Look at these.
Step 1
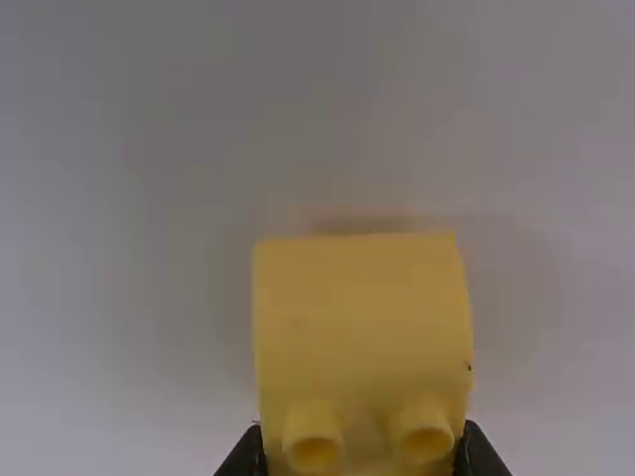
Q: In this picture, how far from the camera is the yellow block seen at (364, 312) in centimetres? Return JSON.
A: {"value_cm": 7.6}
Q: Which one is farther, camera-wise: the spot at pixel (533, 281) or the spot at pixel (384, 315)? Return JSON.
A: {"value": "spot at pixel (533, 281)"}
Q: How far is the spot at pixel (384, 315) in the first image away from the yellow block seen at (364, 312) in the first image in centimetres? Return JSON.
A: {"value_cm": 0.3}
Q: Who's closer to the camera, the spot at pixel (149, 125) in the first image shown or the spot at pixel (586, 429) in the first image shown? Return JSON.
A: {"value": "spot at pixel (149, 125) in the first image shown"}
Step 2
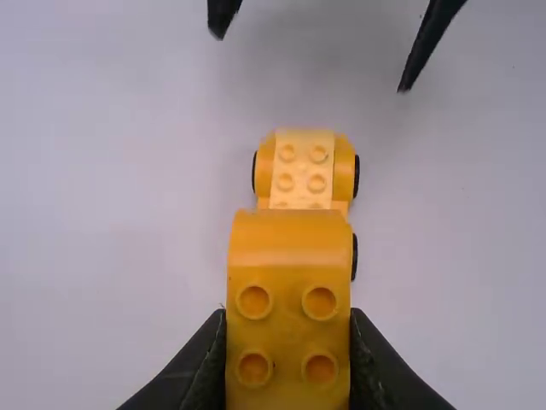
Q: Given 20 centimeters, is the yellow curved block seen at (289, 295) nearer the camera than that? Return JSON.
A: {"value": true}
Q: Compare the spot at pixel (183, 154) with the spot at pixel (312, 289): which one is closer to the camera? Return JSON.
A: {"value": "spot at pixel (312, 289)"}
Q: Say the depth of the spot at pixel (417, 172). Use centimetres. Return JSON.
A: {"value_cm": 20.9}
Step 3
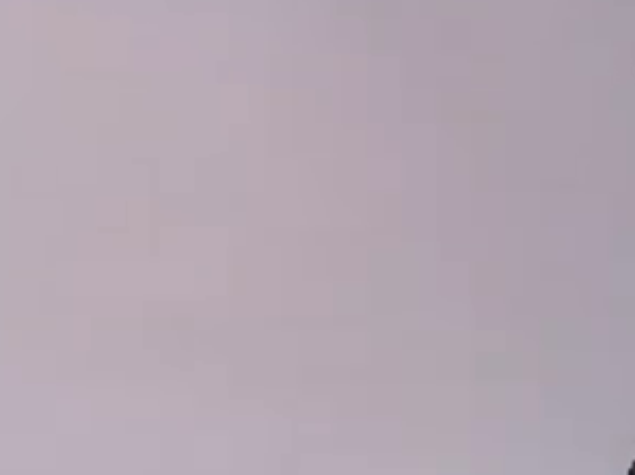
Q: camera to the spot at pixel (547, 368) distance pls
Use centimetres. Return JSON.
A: {"value_cm": 24.2}
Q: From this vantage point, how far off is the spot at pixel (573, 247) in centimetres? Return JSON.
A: {"value_cm": 26.8}
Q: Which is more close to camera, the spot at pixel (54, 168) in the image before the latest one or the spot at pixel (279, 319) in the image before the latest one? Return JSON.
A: {"value": "spot at pixel (279, 319) in the image before the latest one"}
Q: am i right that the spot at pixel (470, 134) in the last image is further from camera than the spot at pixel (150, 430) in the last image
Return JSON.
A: {"value": true}
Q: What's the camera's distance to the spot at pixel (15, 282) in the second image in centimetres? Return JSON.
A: {"value_cm": 20.8}
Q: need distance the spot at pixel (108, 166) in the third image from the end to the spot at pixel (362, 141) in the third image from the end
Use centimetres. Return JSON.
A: {"value_cm": 4.2}
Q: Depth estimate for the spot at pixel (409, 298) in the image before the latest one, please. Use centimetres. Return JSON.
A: {"value_cm": 18.6}
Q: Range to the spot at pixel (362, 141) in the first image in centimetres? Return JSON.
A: {"value_cm": 8.5}
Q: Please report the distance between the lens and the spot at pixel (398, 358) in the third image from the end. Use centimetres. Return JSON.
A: {"value_cm": 7.4}
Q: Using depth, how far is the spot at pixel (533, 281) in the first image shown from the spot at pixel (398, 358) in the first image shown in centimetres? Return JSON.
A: {"value_cm": 4.1}
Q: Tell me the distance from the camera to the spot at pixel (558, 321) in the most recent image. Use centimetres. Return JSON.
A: {"value_cm": 25.2}
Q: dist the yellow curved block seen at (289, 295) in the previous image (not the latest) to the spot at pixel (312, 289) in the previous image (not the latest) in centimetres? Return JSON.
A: {"value_cm": 0.6}
